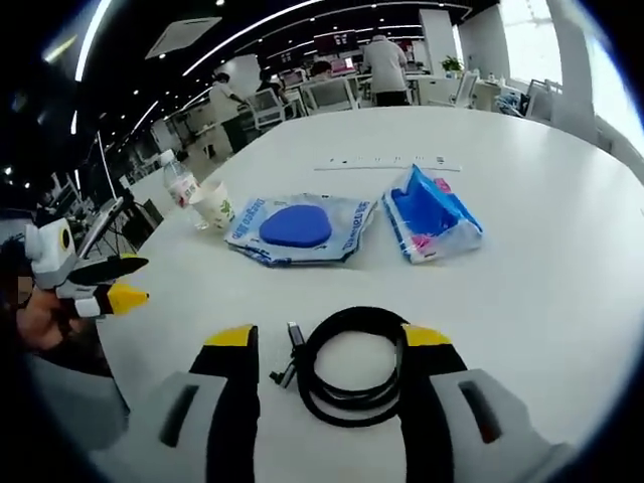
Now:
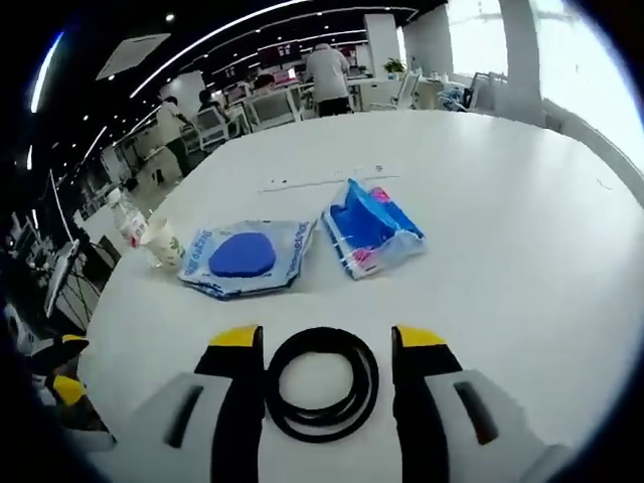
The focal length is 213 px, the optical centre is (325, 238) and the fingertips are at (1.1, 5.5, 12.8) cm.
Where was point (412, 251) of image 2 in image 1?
[471, 244]
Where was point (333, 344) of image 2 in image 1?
[378, 326]
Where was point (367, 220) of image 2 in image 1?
[429, 207]
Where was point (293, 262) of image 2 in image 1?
[351, 237]
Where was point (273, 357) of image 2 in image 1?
[313, 331]
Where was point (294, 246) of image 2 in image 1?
[353, 222]
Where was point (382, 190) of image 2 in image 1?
[444, 182]
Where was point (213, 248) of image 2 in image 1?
[265, 216]
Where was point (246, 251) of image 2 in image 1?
[300, 222]
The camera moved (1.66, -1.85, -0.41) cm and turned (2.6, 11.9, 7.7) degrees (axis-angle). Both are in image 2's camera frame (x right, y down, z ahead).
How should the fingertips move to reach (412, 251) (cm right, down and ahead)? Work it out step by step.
Same point in image 1: (471, 244)
Lens distortion: too large to triangulate
Depth: about 23.3 cm
Right of the camera: about 10.1 cm
Down from the camera: about 1.5 cm
Offset = (right, down, depth) - fingertips = (10.1, 1.5, 23.3) - (1.1, 5.5, 12.8) = (9.0, -4.0, 10.5) cm
Between the fingers? no
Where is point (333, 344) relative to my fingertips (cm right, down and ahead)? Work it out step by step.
Same point in image 1: (378, 326)
Lens distortion: too large to triangulate
Depth: about 17.9 cm
Right of the camera: about 0.7 cm
Down from the camera: about 9.8 cm
Offset = (right, down, depth) - fingertips = (0.7, 9.8, 17.9) - (1.1, 5.5, 12.8) = (-0.4, 4.3, 5.1) cm
Between the fingers? no
